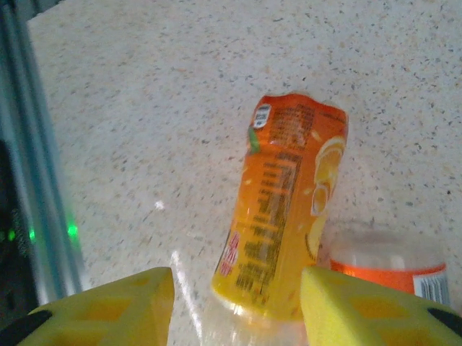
Explaining to a person looking back at the camera: is the short orange-banded bottle at <385, 263> on their right or left relative to the orange bottle at <289, 231>? Return JSON.
Answer:
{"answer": "left"}
In a left-right flipped copy of this picture, which side would the short orange-banded bottle at <385, 263> be on relative to the orange bottle at <289, 231>, right or left? Return JSON.
Answer:
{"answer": "left"}
